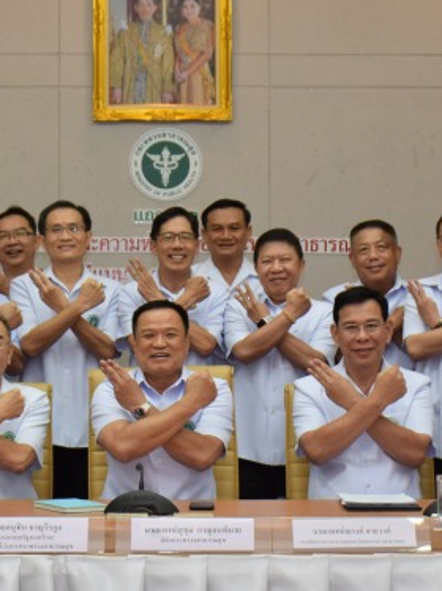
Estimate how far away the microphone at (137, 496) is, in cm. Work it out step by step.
Edges: (104, 510), (178, 510)
Actual size parallel to the image plane ≈ 18.8 cm
Size in pixels = 178 - 104 = 74 px
Focal length ≈ 1480 px
Distance from the camera = focal length · actual size / size in pixels = 1480 · 18.8 / 74 = 376.0 cm
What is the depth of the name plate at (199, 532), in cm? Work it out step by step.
Edges: (130, 534), (254, 534)
Actual size parallel to the image plane ≈ 29.0 cm
Size in pixels = 254 - 130 = 124 px
Distance from the camera = focal length · actual size / size in pixels = 1480 · 29.0 / 124 = 346.1 cm
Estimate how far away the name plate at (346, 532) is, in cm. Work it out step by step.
Edges: (291, 533), (416, 533)
Actual size parallel to the image plane ≈ 29.0 cm
Size in pixels = 416 - 291 = 125 px
Distance from the camera = focal length · actual size / size in pixels = 1480 · 29.0 / 125 = 343.4 cm
